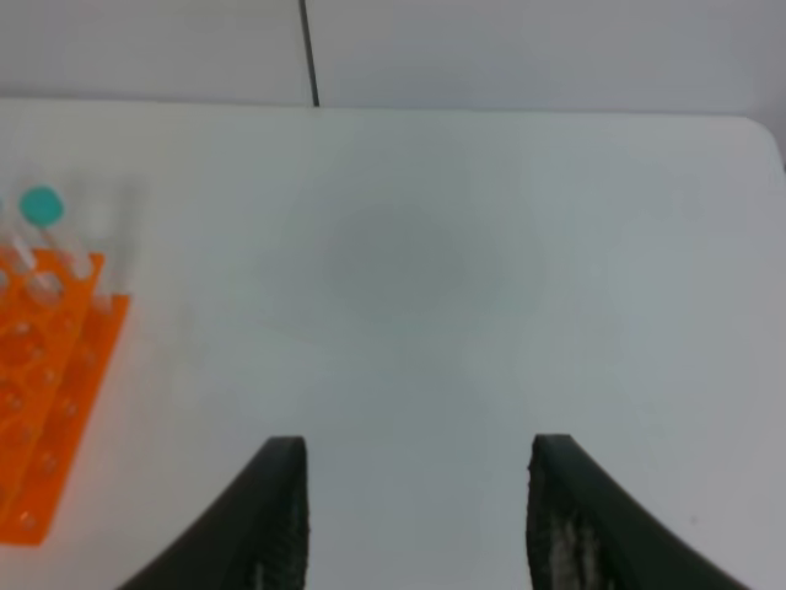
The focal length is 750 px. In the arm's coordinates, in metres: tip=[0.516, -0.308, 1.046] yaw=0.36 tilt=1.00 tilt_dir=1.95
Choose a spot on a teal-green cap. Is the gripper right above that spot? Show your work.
Teal-green cap: at (42, 208)
Where the gripper would land: below the picture
Offset right in the picture ≈ -0.176 m
Offset up in the picture ≈ 0.211 m
Picture right, in the arm's axes = (cos(yaw), sin(yaw)) = (cos(0.36), sin(0.36)) = (0.936, 0.352)
Picture up, in the arm's axes = (-sin(yaw), cos(yaw)) = (-0.352, 0.936)
Move = offset right × picture right + offset up × picture up = -0.176 × (0.936, 0.352) + 0.211 × (-0.352, 0.936) = (-0.239, 0.136) m
Target = tip + move = (0.516, -0.308) + (-0.239, 0.136) = (0.277, -0.172) m
Length of the move = √((-0.239)² + 0.136²) = 0.275 m
Lined up (within 0.02 m)? 0.275 ≥ 0.02, so no
